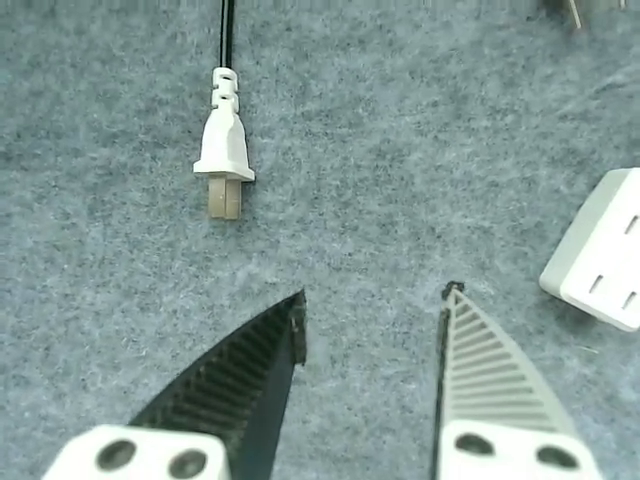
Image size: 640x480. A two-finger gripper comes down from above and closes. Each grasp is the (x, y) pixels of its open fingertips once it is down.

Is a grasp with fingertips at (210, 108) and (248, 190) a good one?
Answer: No

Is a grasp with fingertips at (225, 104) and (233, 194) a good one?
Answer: No

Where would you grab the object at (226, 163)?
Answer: [[178, 154], [277, 138]]

